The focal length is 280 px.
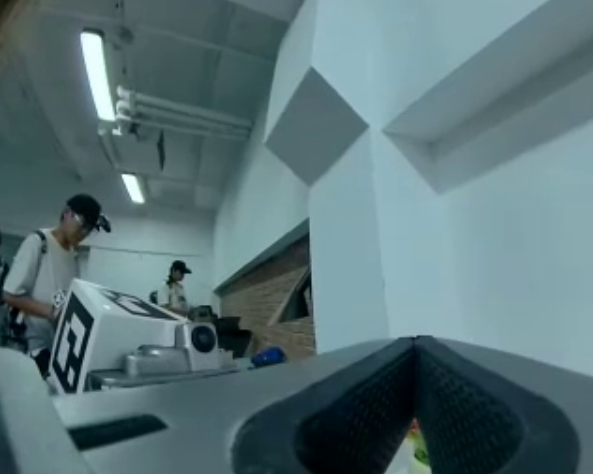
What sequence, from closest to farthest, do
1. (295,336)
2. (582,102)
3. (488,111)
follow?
(582,102)
(488,111)
(295,336)

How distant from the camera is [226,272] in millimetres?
3676

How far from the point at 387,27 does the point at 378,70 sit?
140mm

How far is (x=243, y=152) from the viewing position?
3.23m

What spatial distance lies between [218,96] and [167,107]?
1.714ft

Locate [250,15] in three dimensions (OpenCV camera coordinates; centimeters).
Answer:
(-49.8, -168.2, 196.1)

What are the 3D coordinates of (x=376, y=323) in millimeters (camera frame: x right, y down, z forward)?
(154, 182, 567)

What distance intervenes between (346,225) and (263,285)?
182.4cm

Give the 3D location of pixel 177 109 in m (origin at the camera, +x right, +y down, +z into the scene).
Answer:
(-1.282, -1.229, 2.866)

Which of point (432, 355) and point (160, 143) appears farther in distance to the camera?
point (160, 143)

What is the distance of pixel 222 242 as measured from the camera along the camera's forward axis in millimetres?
4284

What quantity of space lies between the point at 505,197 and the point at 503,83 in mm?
249

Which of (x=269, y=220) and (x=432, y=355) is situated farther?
(x=269, y=220)

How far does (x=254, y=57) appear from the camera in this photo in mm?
2372

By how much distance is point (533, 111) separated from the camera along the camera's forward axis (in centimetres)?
38.3

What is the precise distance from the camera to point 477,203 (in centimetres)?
52.6

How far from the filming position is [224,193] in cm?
452.3

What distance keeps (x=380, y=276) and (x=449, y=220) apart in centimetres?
23.3

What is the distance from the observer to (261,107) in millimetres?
2595

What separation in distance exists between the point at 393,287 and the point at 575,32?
1.999 ft

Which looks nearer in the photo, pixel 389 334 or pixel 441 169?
pixel 389 334

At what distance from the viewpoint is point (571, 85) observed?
300mm

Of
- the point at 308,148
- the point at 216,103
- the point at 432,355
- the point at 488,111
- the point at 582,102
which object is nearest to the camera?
the point at 432,355
